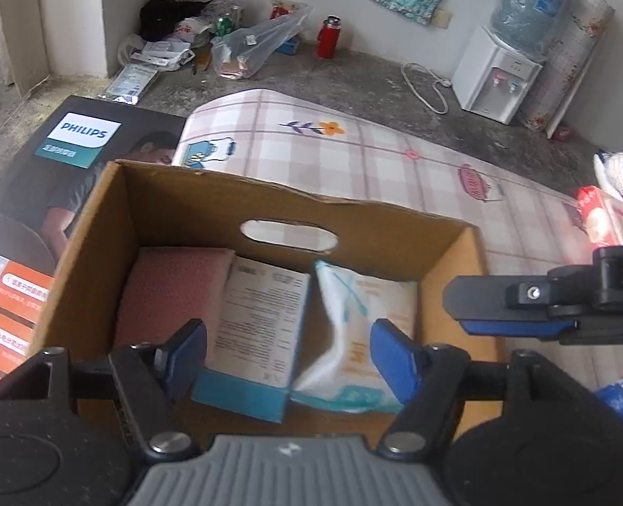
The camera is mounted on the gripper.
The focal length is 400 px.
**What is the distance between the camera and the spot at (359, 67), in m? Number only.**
1.616

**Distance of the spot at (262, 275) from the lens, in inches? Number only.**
13.5

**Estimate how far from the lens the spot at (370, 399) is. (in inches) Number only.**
11.6

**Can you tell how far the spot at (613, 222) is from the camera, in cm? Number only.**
49.6

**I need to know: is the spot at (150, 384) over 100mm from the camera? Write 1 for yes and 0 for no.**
0

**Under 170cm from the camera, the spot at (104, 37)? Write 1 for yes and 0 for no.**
1

